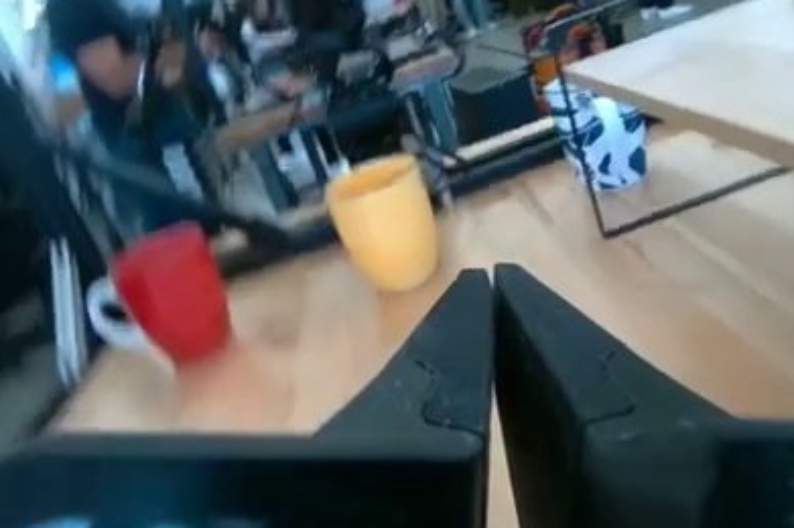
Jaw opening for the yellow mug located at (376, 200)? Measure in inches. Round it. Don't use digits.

Three inches

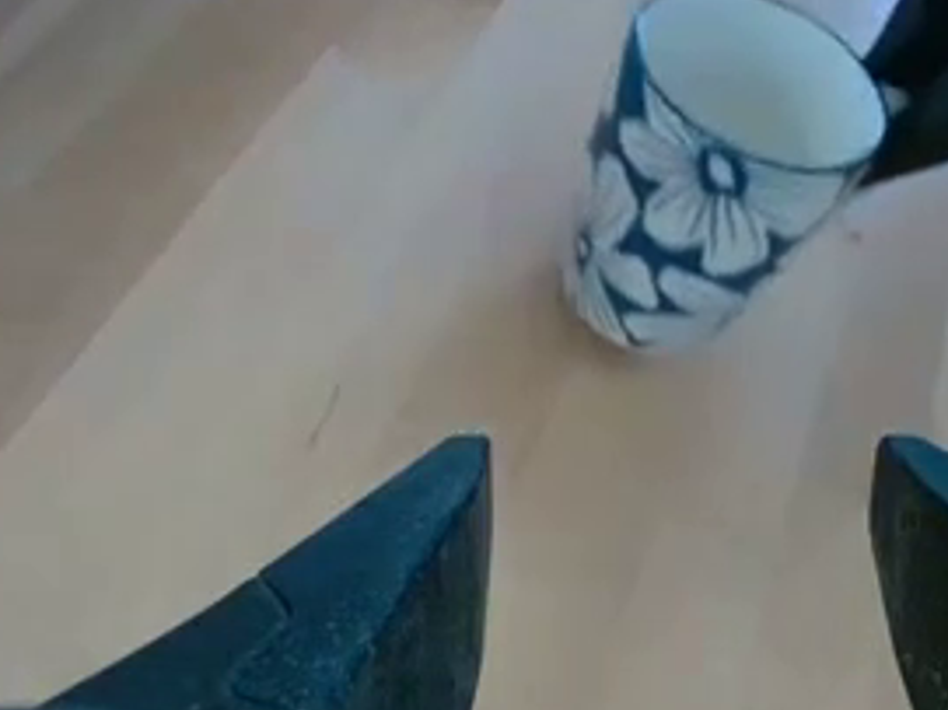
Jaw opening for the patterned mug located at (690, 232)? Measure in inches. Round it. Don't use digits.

Three inches

